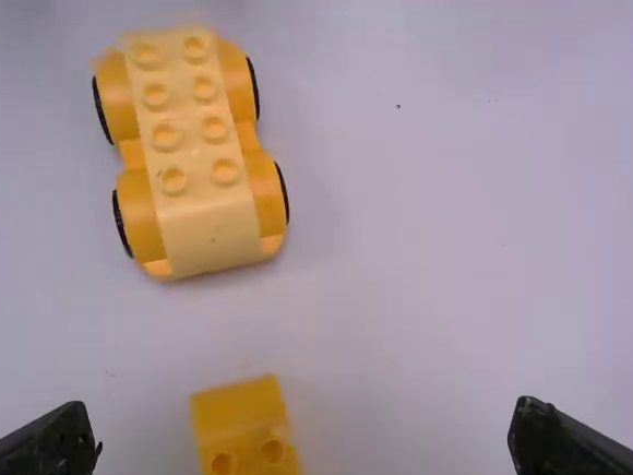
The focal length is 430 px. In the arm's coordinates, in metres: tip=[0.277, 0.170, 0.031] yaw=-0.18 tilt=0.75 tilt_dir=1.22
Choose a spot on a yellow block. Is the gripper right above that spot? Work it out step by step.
Yellow block: at (249, 452)
Spot straight below the gripper: (279, 413)
Gap right in the picture: about -0.010 m
Gap up in the picture: about -0.012 m
Picture right, in the arm's axes = (cos(yaw), sin(yaw)) = (cos(-0.18), sin(-0.18)) = (0.984, -0.179)
Picture up, in the arm's axes = (-sin(yaw), cos(yaw)) = (0.179, 0.984)
Move = gap right * picture right + gap up * picture up = -0.010 * (0.984, -0.179) + (-0.012) * (0.179, 0.984) = (-0.012, -0.010) m
New position = tip + move = (0.277, 0.170) + (-0.012, -0.010) = (0.265, 0.160) m
Distance to move = sqrt((-0.012)^2 + (-0.010)^2) = 0.016 m
Lined up (within 0.02 m)? 0.016 < 0.02, so yes
